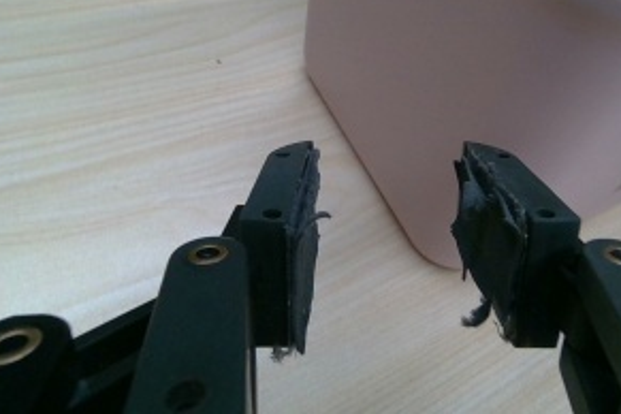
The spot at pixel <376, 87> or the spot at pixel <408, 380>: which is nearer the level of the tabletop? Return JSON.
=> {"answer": "spot at pixel <408, 380>"}
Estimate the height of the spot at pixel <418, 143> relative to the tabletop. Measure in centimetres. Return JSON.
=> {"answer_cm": 4.1}
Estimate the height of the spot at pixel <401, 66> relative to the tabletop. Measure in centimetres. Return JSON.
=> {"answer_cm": 6.0}
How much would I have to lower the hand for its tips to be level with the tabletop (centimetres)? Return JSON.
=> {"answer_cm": 7.9}
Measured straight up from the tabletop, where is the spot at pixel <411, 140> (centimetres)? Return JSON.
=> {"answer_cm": 4.0}
